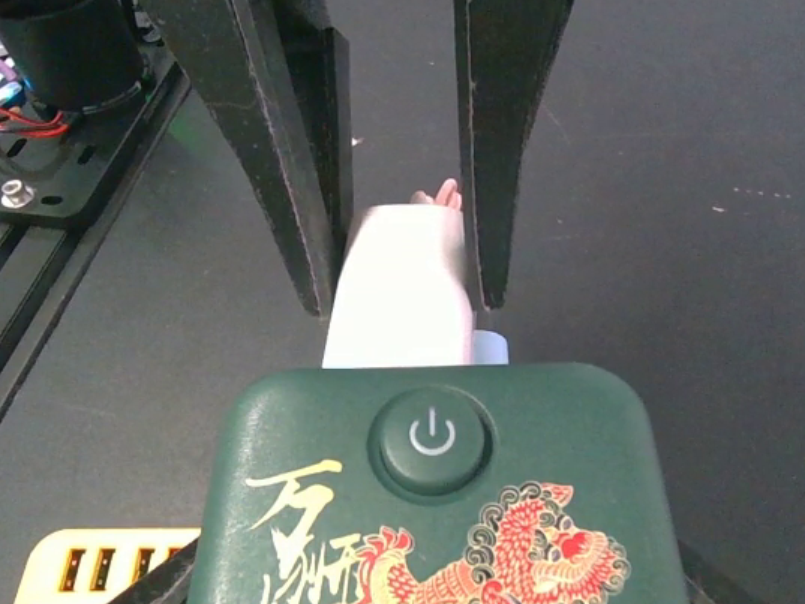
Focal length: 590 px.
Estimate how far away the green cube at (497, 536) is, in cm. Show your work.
Real size ≈ 5.6 cm
Edges: (203, 536), (673, 536)
Size in the image = 673 - 203 = 470 px
Depth = focal length * real size / size in the image = 590 * 5.6 / 470 = 7.0 cm
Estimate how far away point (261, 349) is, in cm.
25.8
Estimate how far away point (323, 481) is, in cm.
7.2
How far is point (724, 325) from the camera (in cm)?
26.4
